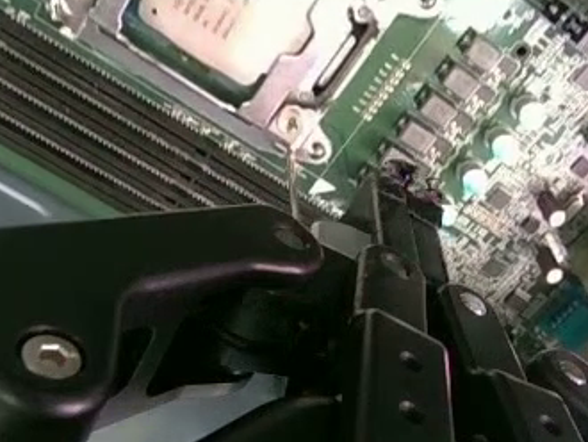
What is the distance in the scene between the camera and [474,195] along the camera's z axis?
226 millimetres

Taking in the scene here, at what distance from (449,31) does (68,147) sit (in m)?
0.12

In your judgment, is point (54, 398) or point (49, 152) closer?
point (54, 398)

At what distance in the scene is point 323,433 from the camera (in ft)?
0.27

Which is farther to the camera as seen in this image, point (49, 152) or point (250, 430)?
point (49, 152)

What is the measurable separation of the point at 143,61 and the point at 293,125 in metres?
0.05

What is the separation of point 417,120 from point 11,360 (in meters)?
0.16

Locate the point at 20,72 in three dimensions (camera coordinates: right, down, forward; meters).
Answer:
(-0.080, -0.043, 0.214)

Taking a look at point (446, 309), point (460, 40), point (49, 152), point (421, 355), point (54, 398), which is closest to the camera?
point (54, 398)

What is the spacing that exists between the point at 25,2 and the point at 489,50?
0.13m

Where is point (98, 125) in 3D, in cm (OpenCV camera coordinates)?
(-5.9, -2.9, 22.1)

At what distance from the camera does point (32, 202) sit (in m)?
0.23

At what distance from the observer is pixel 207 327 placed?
10.4cm

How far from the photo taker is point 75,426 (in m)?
0.07

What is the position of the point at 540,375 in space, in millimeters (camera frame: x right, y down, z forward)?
(41, 26, 114)

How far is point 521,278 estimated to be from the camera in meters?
0.24

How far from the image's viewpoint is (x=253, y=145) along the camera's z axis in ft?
0.73

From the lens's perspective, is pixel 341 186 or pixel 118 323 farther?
pixel 341 186

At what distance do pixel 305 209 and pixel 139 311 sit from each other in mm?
146

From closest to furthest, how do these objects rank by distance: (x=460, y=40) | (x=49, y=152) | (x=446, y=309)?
(x=446, y=309)
(x=460, y=40)
(x=49, y=152)

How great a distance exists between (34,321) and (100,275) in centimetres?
1.2

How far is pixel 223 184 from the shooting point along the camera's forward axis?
0.749 ft

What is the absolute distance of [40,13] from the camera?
0.21m
